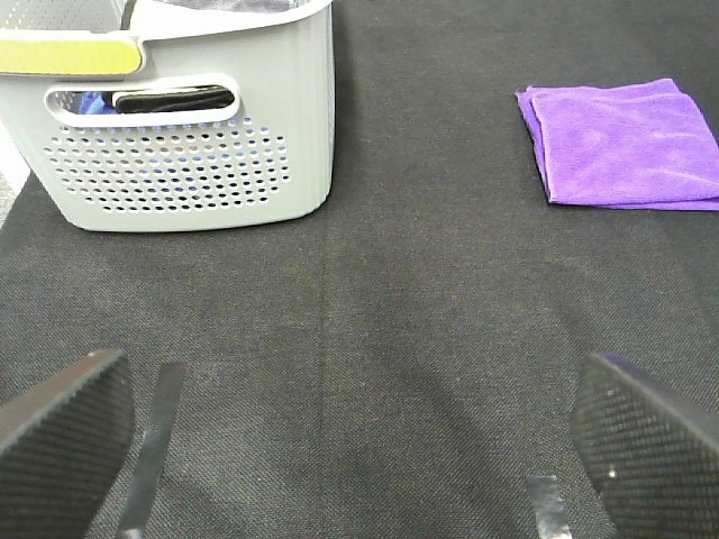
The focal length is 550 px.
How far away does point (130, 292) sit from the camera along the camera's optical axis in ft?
1.40

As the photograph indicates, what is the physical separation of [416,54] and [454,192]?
21.3cm

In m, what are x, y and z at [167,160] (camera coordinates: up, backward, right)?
(0.060, -0.393, -0.134)

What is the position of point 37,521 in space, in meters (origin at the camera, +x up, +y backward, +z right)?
(-0.041, -0.082, -0.047)

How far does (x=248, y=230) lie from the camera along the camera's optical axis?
18.21 inches

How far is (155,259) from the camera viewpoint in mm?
448

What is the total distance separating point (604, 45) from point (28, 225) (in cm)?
59.4

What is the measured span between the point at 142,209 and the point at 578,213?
350mm

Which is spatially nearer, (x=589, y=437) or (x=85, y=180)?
(x=589, y=437)

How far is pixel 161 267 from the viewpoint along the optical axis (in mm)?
442

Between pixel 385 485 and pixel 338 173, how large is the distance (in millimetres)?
270

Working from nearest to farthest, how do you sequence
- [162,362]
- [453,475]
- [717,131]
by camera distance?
[453,475]
[162,362]
[717,131]

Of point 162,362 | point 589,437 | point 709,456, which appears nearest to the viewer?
point 709,456

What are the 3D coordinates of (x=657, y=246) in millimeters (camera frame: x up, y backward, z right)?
(-1, -430, 231)

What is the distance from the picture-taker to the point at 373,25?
653mm

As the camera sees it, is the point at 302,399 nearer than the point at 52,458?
No

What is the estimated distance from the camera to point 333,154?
487 millimetres

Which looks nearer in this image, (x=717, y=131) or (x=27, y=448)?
(x=27, y=448)

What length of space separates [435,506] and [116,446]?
25.9cm

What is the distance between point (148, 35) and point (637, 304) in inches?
14.40

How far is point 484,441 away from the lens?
13.44 inches

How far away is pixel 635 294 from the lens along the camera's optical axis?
0.40m

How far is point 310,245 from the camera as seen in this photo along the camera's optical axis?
44.8cm
